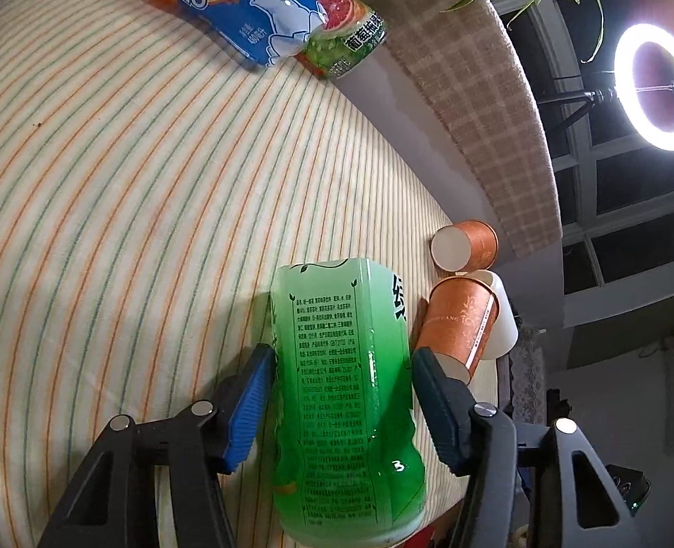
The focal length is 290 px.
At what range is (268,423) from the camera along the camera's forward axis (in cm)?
12.1

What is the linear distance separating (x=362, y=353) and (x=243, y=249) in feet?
0.25

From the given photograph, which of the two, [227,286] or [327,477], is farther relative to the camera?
[227,286]

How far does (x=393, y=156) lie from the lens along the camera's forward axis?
1.025 feet

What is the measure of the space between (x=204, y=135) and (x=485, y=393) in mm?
480

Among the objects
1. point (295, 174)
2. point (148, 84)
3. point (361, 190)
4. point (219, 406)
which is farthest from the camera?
point (361, 190)

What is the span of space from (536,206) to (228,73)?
50.7 cm

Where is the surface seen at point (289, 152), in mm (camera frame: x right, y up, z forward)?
(-31, 78, 177)

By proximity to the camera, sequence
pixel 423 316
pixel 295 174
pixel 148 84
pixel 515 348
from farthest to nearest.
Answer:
1. pixel 515 348
2. pixel 423 316
3. pixel 295 174
4. pixel 148 84

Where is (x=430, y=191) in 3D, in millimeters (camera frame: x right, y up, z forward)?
(148, 130, 435)

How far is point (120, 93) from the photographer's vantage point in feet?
0.30

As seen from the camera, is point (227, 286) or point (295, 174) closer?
point (227, 286)

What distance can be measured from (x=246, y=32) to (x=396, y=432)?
0.23 m

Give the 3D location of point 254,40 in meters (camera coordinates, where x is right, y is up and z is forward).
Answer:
(-0.054, 0.150, 0.139)

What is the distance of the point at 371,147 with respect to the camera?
0.901 feet

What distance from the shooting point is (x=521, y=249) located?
540 mm

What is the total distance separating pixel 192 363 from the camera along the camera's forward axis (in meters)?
0.10

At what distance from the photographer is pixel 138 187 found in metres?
0.10

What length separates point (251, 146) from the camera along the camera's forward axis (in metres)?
0.15

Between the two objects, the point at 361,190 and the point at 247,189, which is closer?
the point at 247,189

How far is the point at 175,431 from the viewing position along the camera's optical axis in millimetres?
62

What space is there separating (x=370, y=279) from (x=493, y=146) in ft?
1.16

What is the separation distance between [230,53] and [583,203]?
6.519 feet
